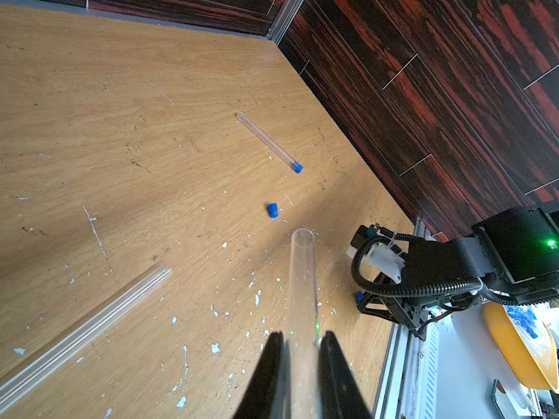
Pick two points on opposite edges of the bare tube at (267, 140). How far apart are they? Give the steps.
True size ~ 16.4 cm
Opposite edges: (237, 113), (300, 170)
Size in the image = sqrt((300 - 237)**2 + (170 - 113)**2) = 85 px
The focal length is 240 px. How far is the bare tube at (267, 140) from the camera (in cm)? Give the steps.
Depth = focal length * true size / size in the image = 240 * 16.4 / 85 = 46.3 cm
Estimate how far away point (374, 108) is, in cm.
71.3
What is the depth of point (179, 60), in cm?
43.8
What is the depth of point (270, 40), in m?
0.73
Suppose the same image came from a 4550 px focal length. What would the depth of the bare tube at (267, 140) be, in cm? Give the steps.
Depth = focal length * true size / size in the image = 4550 * 16.4 / 85 = 877.9 cm
